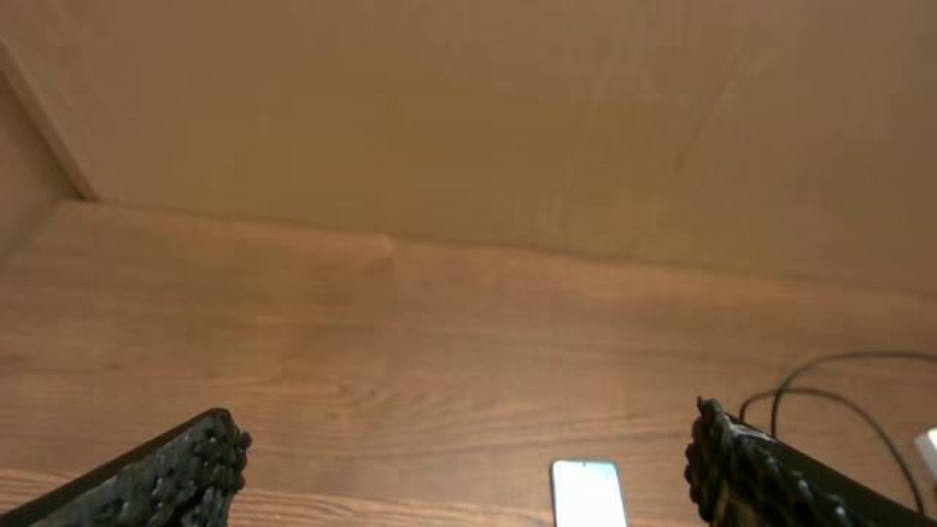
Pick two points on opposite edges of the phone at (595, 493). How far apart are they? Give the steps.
Physical size: about 7.4 cm
Opposite edges: (554, 493), (620, 493)
Size in pixels = 620 - 554 = 66 px
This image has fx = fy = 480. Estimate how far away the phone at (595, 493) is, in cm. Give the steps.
Distance = focal length * physical size / size in pixels = 480 * 7.4 / 66 = 53.8 cm
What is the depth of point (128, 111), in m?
0.593
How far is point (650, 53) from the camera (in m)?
0.511
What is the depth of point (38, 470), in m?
0.475
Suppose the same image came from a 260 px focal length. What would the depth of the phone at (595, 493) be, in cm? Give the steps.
Distance = focal length * physical size / size in pixels = 260 * 7.4 / 66 = 29.2 cm
